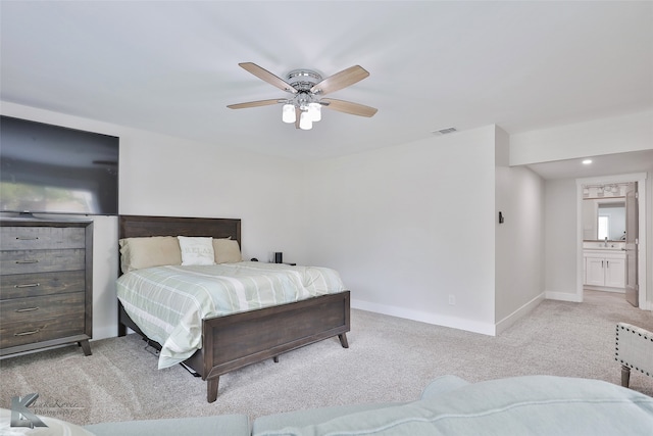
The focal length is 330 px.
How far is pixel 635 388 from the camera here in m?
2.53

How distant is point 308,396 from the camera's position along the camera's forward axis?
2.38 metres

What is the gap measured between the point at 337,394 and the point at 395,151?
3.34 m

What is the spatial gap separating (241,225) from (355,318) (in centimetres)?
216

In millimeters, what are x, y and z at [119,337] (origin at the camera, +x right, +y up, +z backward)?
(-2308, -1334, -3668)

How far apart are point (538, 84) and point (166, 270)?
3791mm

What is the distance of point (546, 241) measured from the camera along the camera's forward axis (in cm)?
589

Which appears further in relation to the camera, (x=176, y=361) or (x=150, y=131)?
(x=150, y=131)

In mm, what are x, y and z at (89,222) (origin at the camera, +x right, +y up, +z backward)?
(-2274, -39, -3146)

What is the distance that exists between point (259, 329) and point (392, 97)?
2.33 meters

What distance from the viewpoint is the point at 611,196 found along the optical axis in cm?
670

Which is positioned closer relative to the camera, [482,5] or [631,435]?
[631,435]

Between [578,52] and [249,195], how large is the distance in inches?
164

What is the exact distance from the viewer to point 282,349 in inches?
110

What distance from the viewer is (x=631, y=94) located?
292cm

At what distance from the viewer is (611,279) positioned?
20.7ft

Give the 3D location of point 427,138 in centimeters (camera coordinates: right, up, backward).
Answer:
(133, 105, -434)

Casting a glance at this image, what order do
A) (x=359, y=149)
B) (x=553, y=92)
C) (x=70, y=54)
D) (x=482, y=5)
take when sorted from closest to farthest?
(x=482, y=5), (x=70, y=54), (x=553, y=92), (x=359, y=149)

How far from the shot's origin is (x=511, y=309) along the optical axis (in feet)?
13.8

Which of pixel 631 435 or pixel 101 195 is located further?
pixel 101 195

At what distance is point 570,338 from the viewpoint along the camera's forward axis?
3652 millimetres

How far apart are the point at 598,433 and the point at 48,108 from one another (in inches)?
179

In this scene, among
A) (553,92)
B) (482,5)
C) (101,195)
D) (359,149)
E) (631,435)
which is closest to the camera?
(631,435)
